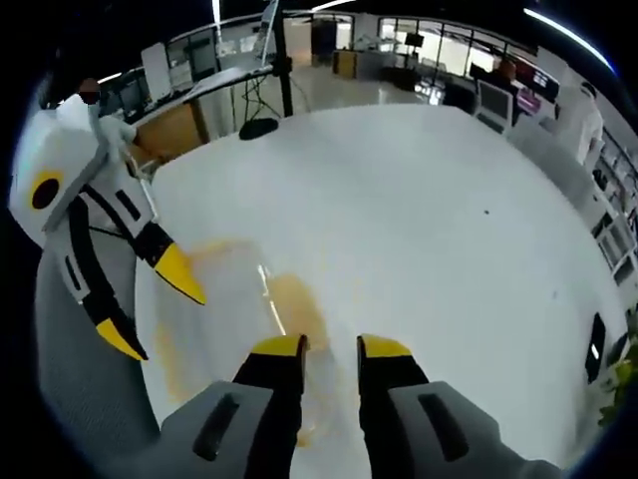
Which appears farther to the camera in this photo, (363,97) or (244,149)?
(363,97)

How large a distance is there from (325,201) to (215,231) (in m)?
0.167

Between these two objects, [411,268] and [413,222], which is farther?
[413,222]

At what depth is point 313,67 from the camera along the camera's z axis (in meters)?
4.366

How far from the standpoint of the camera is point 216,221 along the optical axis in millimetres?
287

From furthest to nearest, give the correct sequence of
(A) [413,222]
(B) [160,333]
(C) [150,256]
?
(A) [413,222], (B) [160,333], (C) [150,256]

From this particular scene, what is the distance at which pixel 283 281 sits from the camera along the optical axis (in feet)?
0.762

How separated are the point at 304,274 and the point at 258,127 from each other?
39.9 cm

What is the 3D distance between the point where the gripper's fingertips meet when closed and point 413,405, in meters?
0.081

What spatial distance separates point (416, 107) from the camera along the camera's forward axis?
0.603 m

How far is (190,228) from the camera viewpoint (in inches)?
11.07

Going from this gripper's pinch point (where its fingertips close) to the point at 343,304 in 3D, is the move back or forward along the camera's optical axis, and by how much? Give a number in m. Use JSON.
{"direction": "forward", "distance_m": 0.090}

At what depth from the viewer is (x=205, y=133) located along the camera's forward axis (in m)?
1.569

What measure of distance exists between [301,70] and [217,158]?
18.405ft

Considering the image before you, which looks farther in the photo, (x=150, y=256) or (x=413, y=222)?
(x=413, y=222)

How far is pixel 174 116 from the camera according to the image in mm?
1157

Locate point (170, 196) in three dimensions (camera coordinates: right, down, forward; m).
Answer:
(-0.315, -0.094, 0.332)

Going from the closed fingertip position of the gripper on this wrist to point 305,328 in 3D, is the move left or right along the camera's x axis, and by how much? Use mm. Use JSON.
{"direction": "left", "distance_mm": 34}

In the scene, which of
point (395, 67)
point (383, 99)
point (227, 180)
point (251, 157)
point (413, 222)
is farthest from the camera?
point (395, 67)

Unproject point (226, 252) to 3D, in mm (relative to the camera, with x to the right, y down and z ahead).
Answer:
(-132, 13, 254)

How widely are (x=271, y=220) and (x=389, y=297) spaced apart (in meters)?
0.184

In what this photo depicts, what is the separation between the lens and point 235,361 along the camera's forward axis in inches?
7.05

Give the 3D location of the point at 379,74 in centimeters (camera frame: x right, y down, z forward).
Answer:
(118.8, -389.5, 362.8)

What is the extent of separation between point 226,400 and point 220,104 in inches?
88.19

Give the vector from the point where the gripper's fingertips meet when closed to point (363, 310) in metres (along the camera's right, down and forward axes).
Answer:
(0.026, 0.016, 0.085)

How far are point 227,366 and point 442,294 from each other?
252mm

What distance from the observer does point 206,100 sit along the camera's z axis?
139.1 cm
